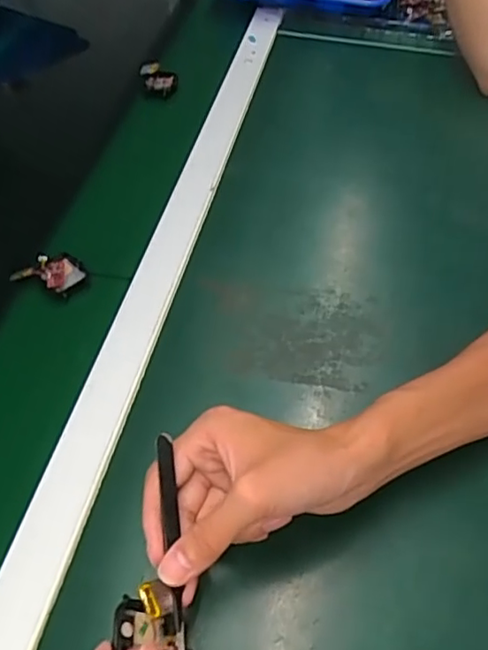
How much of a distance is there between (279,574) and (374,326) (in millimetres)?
217

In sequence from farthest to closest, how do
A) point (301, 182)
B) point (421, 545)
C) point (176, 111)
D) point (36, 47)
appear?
point (36, 47)
point (176, 111)
point (301, 182)
point (421, 545)

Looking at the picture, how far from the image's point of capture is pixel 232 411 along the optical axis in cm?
35.3

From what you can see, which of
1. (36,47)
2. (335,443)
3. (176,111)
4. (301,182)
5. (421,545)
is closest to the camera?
(335,443)

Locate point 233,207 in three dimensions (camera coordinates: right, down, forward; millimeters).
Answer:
(-9, -119, 589)

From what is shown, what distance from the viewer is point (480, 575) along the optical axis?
360mm

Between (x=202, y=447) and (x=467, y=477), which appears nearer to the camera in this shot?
(x=202, y=447)

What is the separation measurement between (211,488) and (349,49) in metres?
0.646

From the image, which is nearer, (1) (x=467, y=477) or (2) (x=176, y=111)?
(1) (x=467, y=477)

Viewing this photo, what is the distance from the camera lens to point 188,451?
0.347 meters

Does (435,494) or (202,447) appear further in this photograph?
(435,494)

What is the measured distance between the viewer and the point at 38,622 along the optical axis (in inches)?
14.22

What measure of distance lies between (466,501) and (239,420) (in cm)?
17.3

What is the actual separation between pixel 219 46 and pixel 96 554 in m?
0.799

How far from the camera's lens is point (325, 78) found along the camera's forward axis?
2.369 ft

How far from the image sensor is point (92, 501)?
0.406 metres

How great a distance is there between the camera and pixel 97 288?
536 millimetres

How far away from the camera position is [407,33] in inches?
30.85

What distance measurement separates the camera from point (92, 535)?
0.394 metres

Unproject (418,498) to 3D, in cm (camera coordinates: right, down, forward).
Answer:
(12.0, 11.9, 39.3)

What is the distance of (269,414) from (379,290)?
0.160 metres

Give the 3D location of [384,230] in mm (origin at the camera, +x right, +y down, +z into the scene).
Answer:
(139, -94, 569)

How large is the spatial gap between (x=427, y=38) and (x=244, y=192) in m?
0.395
